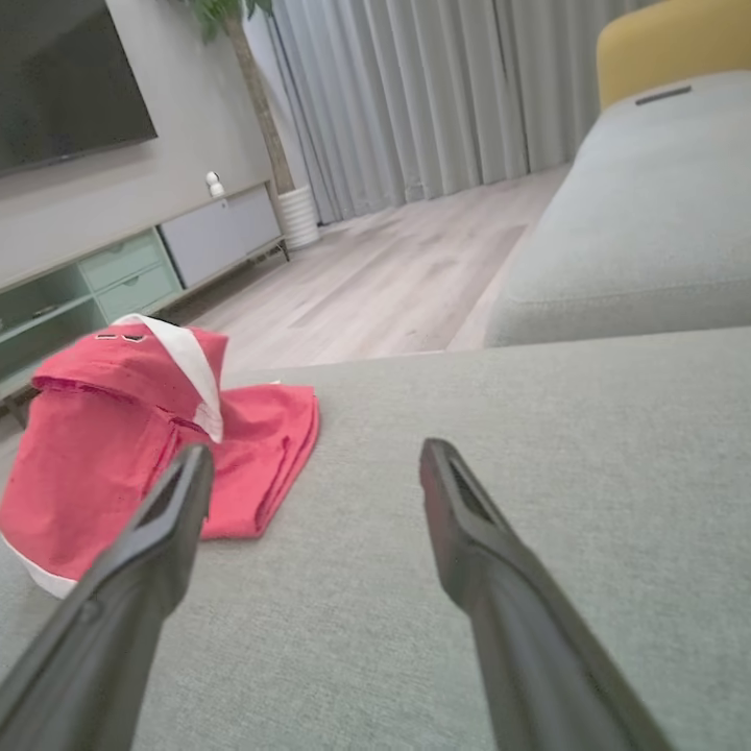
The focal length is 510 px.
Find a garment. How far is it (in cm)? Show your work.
Pixel: (129, 403)
Edges: (8, 482), (312, 390)
Size in pixels = sqrt((312 - 8)**2 + (482 - 390)**2) = 318 px
True size ~ 21.6 cm
Depth = focal length * true size / size in pixels = 510 * 21.6 / 318 = 34.6 cm
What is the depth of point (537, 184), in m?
2.881
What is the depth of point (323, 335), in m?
1.767
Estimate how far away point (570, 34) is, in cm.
286.0
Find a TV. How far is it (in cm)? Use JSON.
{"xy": [0, 74], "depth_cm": 202.9}
